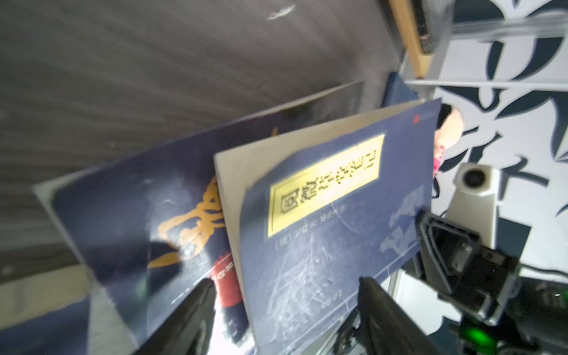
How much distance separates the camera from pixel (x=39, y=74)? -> 63 mm
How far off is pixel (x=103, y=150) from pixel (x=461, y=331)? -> 354 mm
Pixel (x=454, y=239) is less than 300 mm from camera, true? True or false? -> True
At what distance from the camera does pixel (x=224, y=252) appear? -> 115 mm
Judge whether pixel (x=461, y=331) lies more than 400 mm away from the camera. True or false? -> False
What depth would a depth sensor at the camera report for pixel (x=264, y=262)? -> 111 mm
